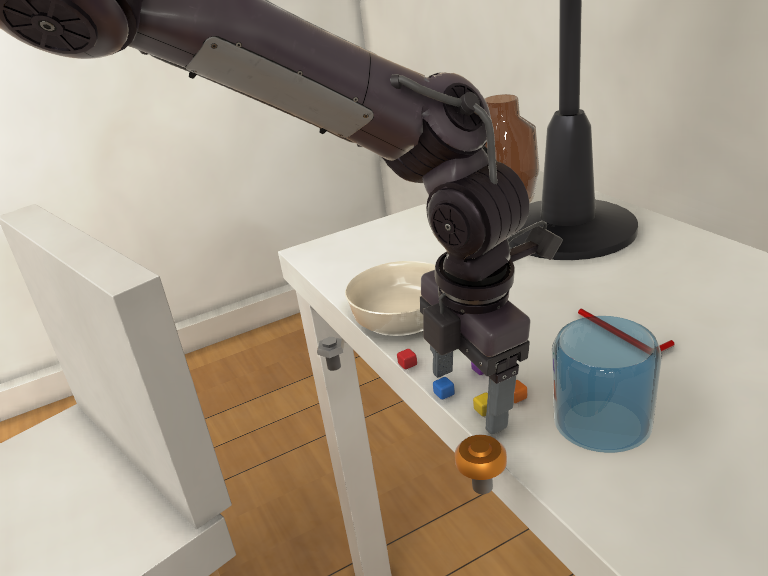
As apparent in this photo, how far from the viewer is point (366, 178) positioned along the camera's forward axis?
243.6cm

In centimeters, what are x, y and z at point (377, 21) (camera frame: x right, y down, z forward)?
(-2.0, -83.4, 211.6)

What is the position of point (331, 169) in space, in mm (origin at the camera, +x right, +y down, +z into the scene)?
(-183, -413, 2356)

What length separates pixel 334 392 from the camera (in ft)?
3.768

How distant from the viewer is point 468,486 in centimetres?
162.6

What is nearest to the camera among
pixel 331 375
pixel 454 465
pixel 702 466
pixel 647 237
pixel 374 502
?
pixel 702 466

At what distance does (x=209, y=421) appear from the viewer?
196.5cm

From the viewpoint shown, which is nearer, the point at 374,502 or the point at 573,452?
the point at 573,452

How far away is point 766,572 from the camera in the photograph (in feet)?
1.614

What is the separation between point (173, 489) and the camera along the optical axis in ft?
3.106

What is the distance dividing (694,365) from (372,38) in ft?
5.764

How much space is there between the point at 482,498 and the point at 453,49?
1.151 m

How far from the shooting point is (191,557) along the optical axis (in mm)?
942

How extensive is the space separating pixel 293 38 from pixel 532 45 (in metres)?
1.203

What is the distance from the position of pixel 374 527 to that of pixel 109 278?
0.770 meters

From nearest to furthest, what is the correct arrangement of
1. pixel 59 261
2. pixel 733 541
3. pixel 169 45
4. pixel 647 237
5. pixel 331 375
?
pixel 169 45 → pixel 733 541 → pixel 59 261 → pixel 647 237 → pixel 331 375

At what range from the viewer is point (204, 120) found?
208.6cm

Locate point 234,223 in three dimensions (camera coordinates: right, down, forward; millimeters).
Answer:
(-500, -216, 2260)

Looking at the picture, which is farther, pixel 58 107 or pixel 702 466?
pixel 58 107

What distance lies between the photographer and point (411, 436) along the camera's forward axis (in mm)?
1805

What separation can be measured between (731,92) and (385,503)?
1127mm

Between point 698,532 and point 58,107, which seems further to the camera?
point 58,107

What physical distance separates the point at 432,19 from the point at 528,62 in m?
0.411
